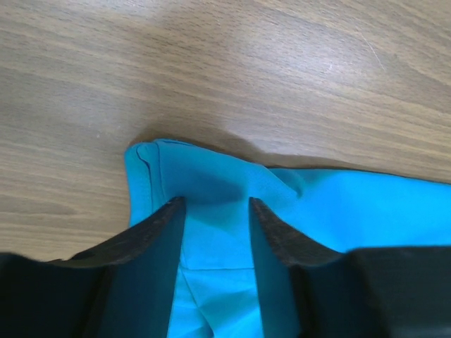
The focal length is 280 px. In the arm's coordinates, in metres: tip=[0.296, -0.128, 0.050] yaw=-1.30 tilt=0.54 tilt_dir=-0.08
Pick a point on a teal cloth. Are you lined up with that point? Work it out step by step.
Teal cloth: at (348, 209)
Spot straight below the gripper: (212, 190)
Error right in the image ≈ 0.104 m
Error up in the image ≈ -0.031 m
Image right, in the arm's axes = (cos(yaw), sin(yaw)) = (cos(-1.30), sin(-1.30)) = (0.267, -0.964)
Image up, in the arm's axes = (-sin(yaw), cos(yaw)) = (0.964, 0.267)
Move = error right × image right + error up × image up = 0.104 × (0.267, -0.964) + (-0.031) × (0.964, 0.267) = (-0.002, -0.109) m
Goal = tip + move = (0.296, -0.128) + (-0.002, -0.109) = (0.294, -0.237) m
Distance to move = √((-0.002)² + (-0.109)²) = 0.109 m
Lined up (within 0.02 m)? 0.109 ≥ 0.02, so no
